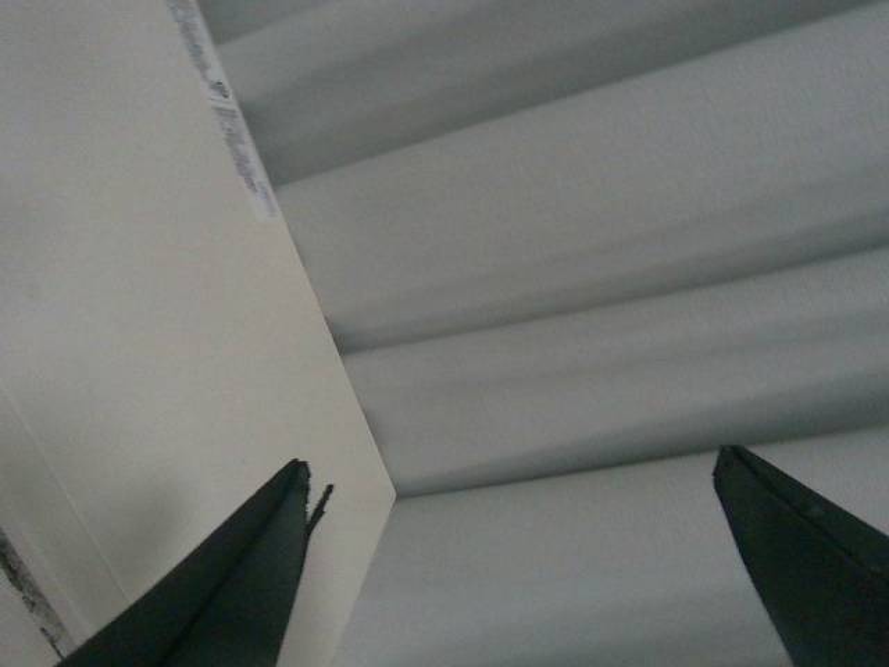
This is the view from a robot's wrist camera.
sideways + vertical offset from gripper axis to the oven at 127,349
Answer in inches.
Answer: Left: 4.3 in, down: 0.8 in
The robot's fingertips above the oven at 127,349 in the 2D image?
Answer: No
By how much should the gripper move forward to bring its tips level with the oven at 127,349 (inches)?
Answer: 2.9 in
